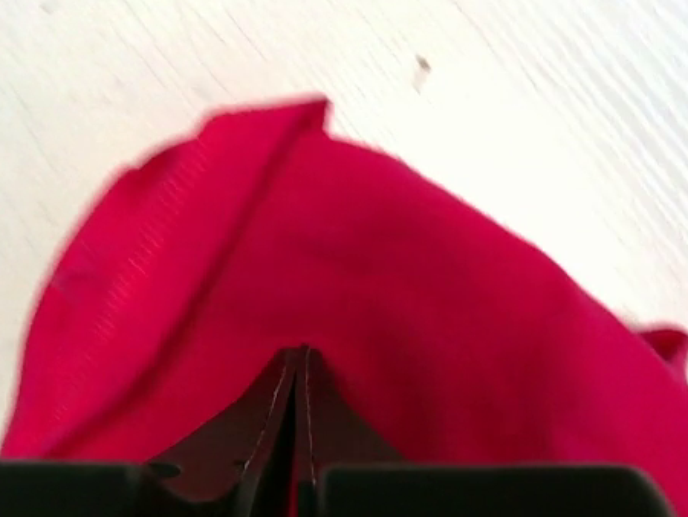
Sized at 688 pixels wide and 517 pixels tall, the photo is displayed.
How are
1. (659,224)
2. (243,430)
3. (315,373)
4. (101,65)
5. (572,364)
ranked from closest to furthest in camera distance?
1. (243,430)
2. (315,373)
3. (572,364)
4. (659,224)
5. (101,65)

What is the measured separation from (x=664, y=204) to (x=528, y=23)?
73 millimetres

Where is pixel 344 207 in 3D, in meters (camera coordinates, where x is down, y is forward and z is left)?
(-0.015, 0.179, 0.000)

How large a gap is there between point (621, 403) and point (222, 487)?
137 millimetres

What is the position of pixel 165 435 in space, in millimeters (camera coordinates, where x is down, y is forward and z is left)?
(53, 174, 53)

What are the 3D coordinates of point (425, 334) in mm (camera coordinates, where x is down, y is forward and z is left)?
(22, 176, -24)

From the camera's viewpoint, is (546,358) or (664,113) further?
(664,113)

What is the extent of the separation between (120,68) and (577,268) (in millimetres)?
173

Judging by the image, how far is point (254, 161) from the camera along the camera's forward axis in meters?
0.178

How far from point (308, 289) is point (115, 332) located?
0.058 metres

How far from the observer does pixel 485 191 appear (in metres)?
0.199

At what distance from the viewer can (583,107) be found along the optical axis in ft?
0.647

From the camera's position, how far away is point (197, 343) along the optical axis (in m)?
0.179

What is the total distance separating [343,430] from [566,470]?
0.060m

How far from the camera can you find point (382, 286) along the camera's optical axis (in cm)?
17.9

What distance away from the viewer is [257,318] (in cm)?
18.0

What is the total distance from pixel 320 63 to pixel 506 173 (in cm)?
7.3

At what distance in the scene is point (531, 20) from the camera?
0.660ft

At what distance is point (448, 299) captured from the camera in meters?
0.177

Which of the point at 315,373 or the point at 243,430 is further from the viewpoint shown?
the point at 315,373

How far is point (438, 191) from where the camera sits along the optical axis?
18.3 cm

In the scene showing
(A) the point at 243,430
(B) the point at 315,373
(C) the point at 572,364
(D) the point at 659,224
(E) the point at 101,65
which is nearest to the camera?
(A) the point at 243,430

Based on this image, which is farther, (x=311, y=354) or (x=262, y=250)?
(x=262, y=250)
